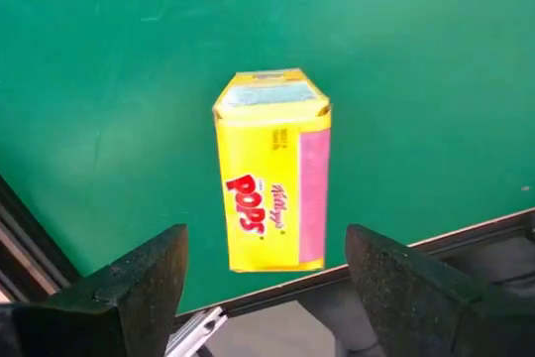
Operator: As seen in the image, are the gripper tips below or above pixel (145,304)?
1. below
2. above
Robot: 2.
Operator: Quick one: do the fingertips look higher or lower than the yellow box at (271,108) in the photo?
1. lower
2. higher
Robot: 1.
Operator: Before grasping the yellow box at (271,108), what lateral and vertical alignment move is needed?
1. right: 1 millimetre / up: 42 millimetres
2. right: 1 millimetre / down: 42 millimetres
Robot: 1.
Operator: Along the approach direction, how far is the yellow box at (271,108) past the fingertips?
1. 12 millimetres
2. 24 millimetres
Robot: 1.
